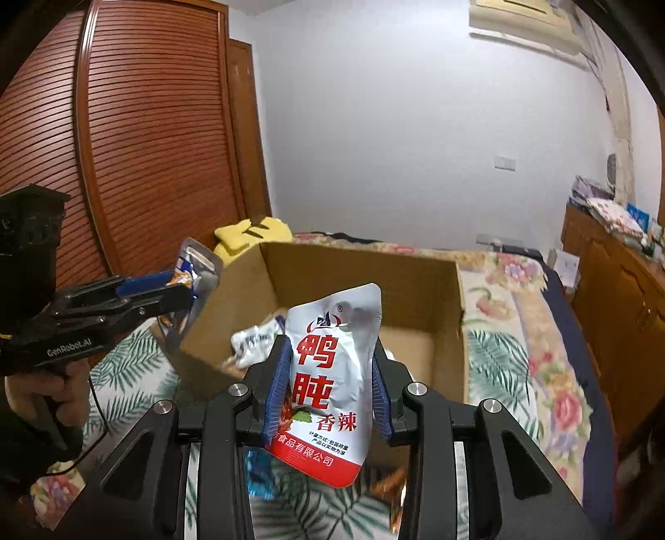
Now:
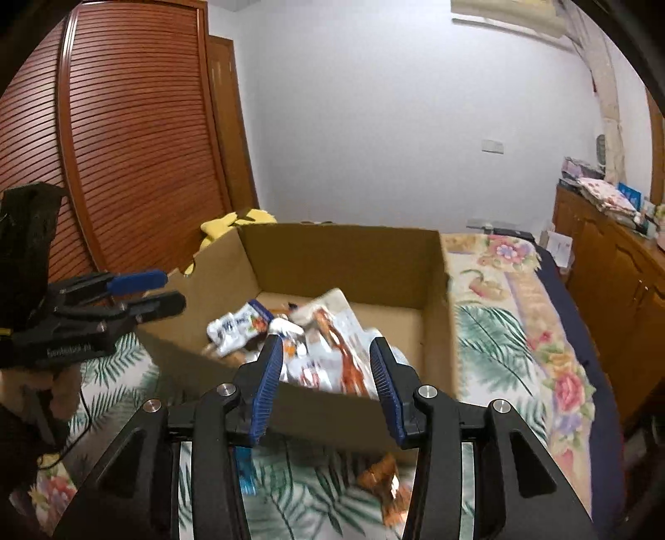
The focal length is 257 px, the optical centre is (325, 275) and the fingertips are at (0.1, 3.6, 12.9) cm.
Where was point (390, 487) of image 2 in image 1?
[399, 497]
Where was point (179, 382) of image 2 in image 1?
[199, 392]
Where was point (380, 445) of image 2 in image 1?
[391, 459]
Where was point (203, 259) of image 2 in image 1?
[227, 274]
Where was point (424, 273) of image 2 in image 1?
[437, 299]
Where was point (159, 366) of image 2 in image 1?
[178, 375]
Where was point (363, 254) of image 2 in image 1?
[380, 277]
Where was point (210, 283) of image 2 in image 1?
[231, 296]
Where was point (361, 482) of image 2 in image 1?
[373, 491]
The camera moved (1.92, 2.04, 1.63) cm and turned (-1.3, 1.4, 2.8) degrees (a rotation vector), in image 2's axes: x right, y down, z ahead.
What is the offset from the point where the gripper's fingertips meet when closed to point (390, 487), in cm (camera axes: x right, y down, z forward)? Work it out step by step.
In image 1: (399, 497)
Lens distortion: too large to triangulate
Depth ≈ 14.9 cm
Right of the camera ≈ 5.2 cm
Down from the camera ≈ 17.1 cm
Offset = (right, down, depth) - fingertips = (5.2, 17.1, 14.9) - (0.1, 3.6, 12.9) = (5.1, 13.5, 2.0) cm
Would closing now pinch that exact spot? no
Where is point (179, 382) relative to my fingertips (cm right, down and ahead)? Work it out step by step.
In image 1: (199, 392)
Lens distortion: too large to triangulate
Depth ≈ 24.0 cm
Right of the camera ≈ -16.7 cm
Down from the camera ≈ 12.2 cm
Offset = (right, down, depth) - fingertips = (-16.7, 12.2, 24.0) - (0.1, 3.6, 12.9) = (-16.8, 8.6, 11.1) cm
Would closing now pinch that exact spot? no
